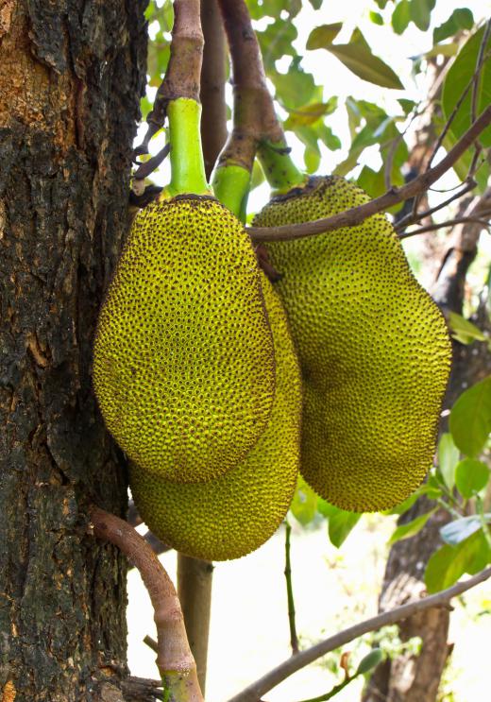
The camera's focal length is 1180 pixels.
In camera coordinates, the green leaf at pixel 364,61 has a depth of 1.58 m.
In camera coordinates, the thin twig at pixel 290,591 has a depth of 1.31 m.
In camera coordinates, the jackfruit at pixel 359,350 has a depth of 1.25 m.
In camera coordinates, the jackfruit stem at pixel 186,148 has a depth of 1.12 m.
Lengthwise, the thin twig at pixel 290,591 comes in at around 0.15 m.
